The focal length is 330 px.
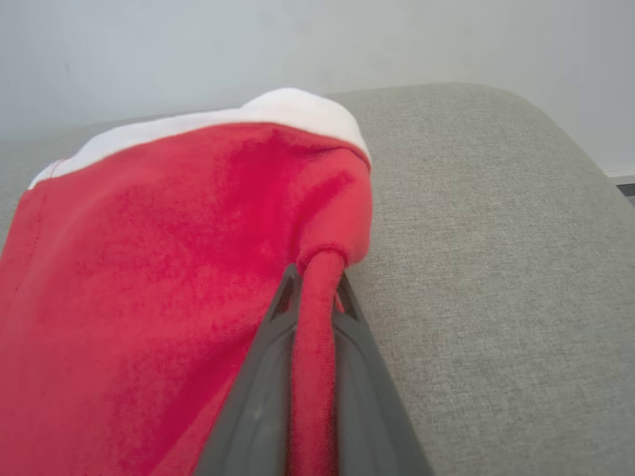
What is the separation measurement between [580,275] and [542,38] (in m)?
0.345

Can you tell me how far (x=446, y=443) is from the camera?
11.9cm

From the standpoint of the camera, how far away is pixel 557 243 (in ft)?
0.608

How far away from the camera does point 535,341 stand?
144mm

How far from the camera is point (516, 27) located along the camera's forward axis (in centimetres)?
36.6

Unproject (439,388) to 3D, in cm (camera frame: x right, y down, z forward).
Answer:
(5.3, 6.5, 13.3)

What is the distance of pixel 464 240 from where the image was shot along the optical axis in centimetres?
19.0

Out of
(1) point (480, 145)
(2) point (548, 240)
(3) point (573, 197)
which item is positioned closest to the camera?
(2) point (548, 240)

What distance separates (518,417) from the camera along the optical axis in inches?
4.83

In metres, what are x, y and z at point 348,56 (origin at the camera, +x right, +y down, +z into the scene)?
(0.036, -0.208, 0.384)

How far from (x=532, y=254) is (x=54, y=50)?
0.502 meters

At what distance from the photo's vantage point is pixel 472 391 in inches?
5.16

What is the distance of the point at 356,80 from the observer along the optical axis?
1.322ft

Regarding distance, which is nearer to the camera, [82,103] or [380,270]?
[380,270]

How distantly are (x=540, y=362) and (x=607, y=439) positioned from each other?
0.036 metres

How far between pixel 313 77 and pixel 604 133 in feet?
1.413

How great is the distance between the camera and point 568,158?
9.68 inches

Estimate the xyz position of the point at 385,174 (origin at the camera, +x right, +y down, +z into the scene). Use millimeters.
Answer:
(49, -46, 237)

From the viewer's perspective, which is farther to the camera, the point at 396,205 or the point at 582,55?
the point at 582,55

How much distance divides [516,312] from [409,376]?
66 mm

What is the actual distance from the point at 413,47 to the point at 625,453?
15.90 inches

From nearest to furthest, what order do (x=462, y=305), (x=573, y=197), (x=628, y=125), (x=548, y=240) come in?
(x=462, y=305) < (x=548, y=240) < (x=573, y=197) < (x=628, y=125)

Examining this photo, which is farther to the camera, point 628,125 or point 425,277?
point 628,125
